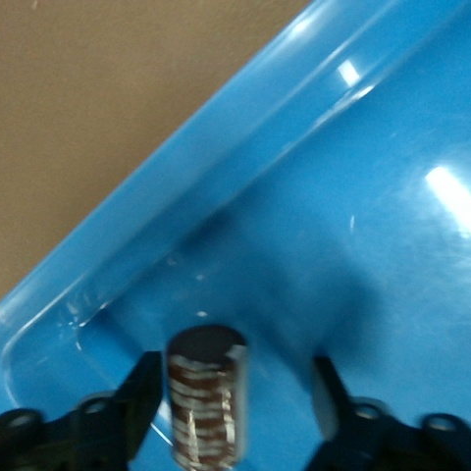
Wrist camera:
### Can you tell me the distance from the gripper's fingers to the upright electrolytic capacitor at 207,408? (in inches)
1.5 in

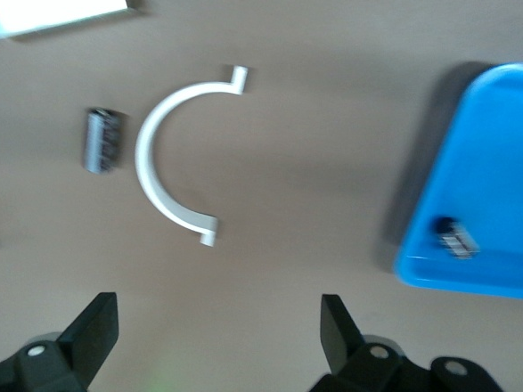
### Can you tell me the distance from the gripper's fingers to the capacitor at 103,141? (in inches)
9.5 in

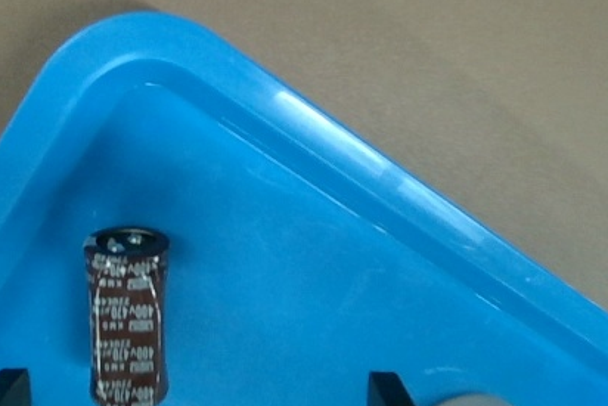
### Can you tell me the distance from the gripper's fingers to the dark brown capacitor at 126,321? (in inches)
1.7 in

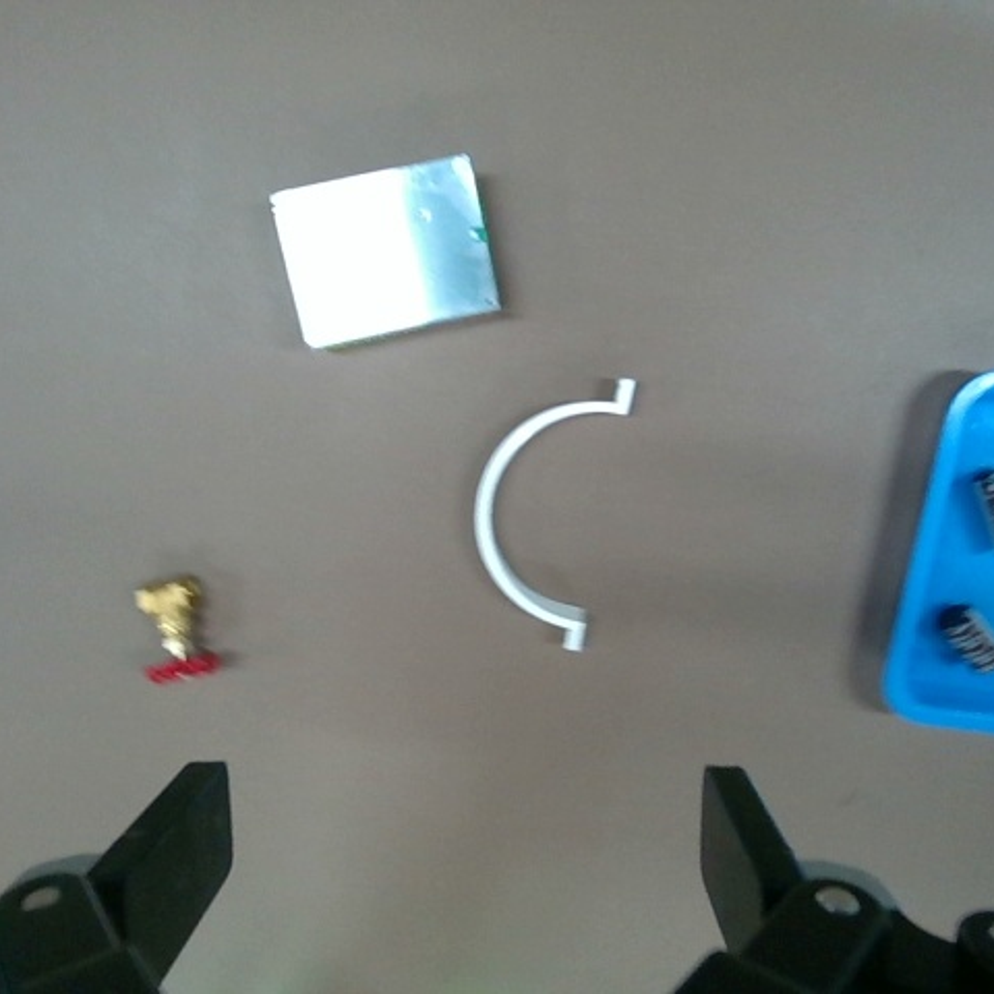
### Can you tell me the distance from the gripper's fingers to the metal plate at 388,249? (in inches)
17.0 in

